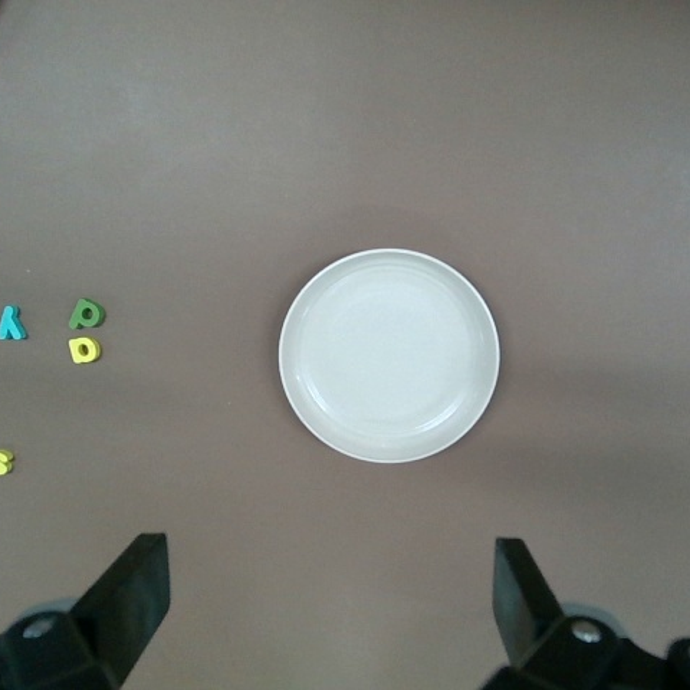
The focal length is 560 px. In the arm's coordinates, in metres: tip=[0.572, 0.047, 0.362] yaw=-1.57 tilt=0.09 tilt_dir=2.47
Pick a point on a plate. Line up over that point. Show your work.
Plate: pixel (390, 348)
Spot straight below the gripper: (378, 340)
Gap right in the image ≈ 0.011 m
Gap up in the image ≈ -0.008 m
Image right, in the arm's axes = (cos(yaw), sin(yaw)) = (cos(-1.57), sin(-1.57)) = (0.001, -1.000)
Image up, in the arm's axes = (-sin(yaw), cos(yaw)) = (1.000, 0.001)
Move = gap right * image right + gap up * image up = 0.011 * (0.001, -1.000) + (-0.008) * (1.000, 0.001) = (-0.008, -0.011) m
Target = tip + move = (0.572, 0.047) + (-0.008, -0.011) = (0.564, 0.036) m
Distance to move = sqrt((-0.008)^2 + (-0.011)^2) = 0.014 m
Lined up already (within 0.02 m)? 0.014 < 0.02, so yes
